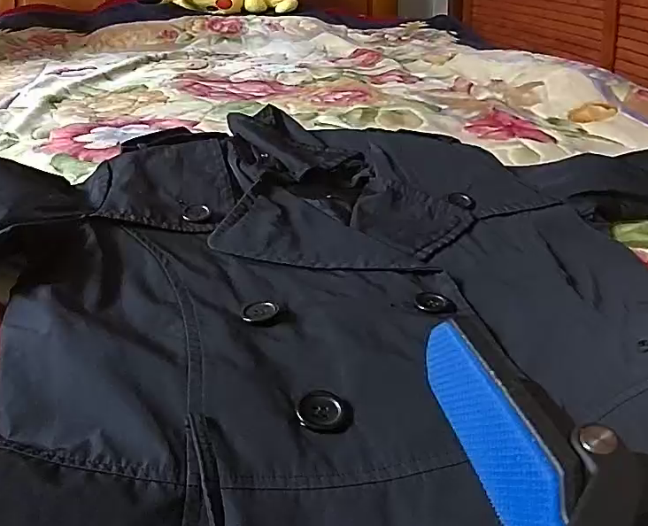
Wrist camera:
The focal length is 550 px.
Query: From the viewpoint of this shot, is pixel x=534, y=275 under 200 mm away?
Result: No
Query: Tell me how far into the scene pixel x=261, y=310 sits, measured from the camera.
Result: 32.2 cm
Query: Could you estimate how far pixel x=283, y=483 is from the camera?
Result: 21.1 cm
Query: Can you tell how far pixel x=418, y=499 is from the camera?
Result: 20.7 cm
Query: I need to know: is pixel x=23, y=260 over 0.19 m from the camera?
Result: Yes
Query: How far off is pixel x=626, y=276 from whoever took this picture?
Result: 37.8 cm
